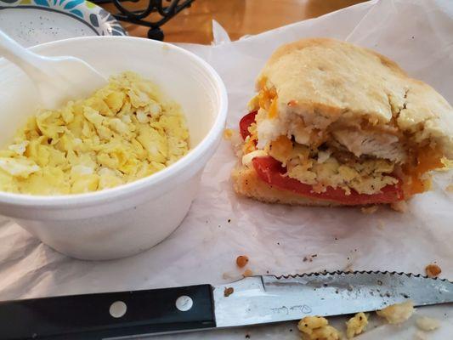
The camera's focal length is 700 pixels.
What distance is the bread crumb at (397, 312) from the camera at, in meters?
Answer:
Approximately 0.265 meters
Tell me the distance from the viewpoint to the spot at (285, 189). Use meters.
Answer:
Approximately 0.304 meters
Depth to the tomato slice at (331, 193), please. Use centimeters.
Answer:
Approximately 30.1 centimeters
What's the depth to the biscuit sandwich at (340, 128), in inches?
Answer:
Approximately 11.6 inches
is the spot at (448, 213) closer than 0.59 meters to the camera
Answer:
Yes
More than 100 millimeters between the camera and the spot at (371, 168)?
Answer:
Yes
